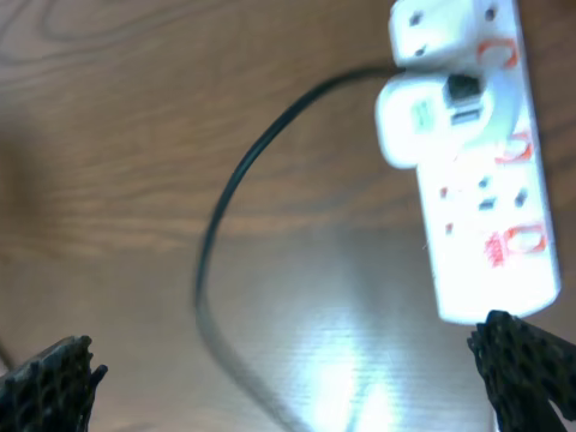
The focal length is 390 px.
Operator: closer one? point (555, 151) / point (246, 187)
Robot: Point (555, 151)
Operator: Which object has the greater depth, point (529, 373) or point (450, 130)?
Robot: Point (450, 130)
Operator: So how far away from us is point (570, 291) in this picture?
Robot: 25.0 centimeters
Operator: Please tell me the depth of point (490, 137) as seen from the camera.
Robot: 20.6 centimeters
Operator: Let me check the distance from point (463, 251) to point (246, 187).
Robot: 16.9 centimeters
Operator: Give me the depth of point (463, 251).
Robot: 24.5 centimeters
